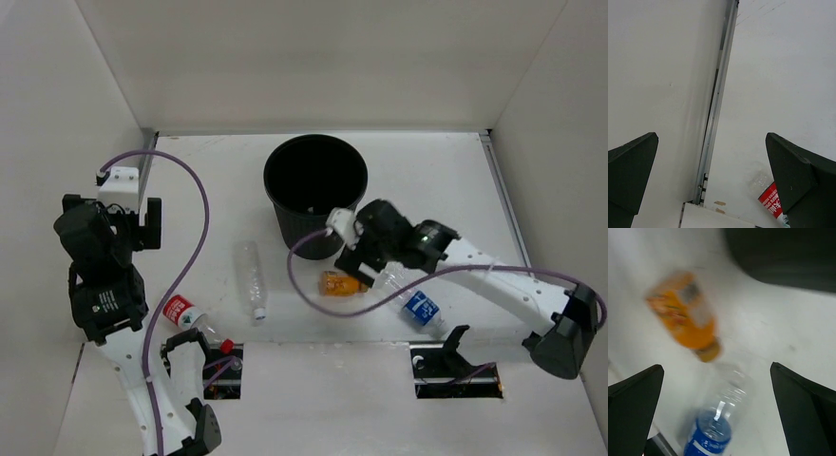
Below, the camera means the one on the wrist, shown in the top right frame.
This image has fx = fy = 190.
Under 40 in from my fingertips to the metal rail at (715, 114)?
Yep.

